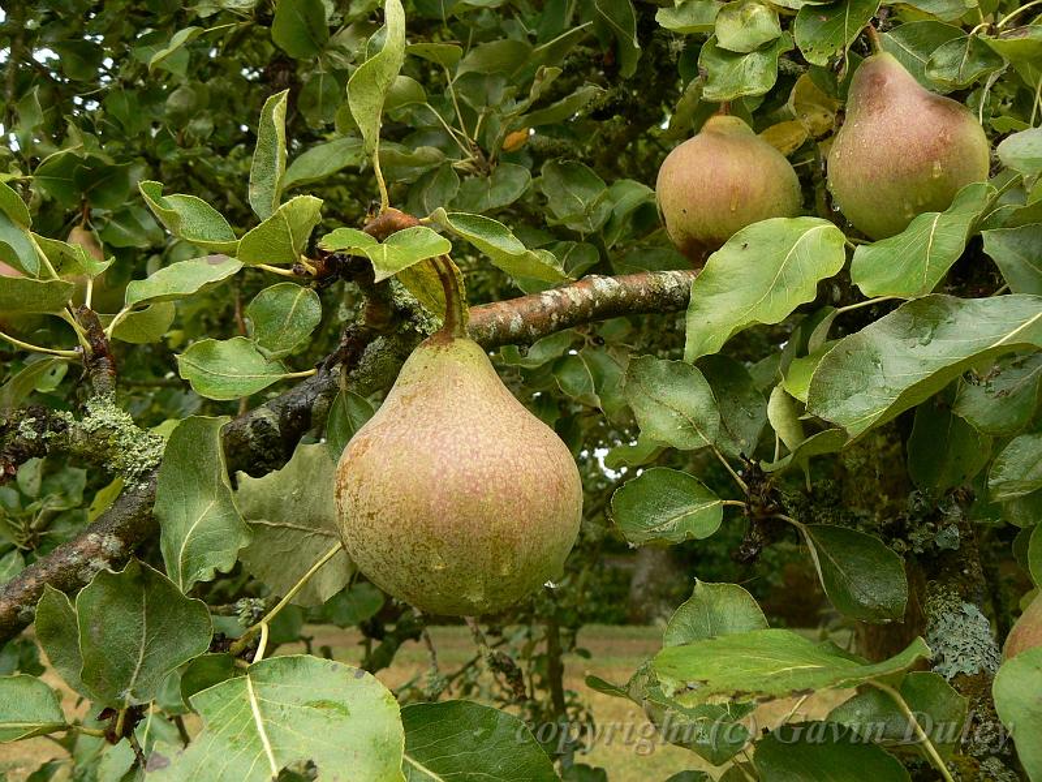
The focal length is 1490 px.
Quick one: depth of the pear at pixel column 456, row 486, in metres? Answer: Around 0.436 metres
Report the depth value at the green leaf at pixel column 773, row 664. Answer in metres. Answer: Around 0.402 metres
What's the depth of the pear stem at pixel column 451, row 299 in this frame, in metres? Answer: Around 0.485 metres
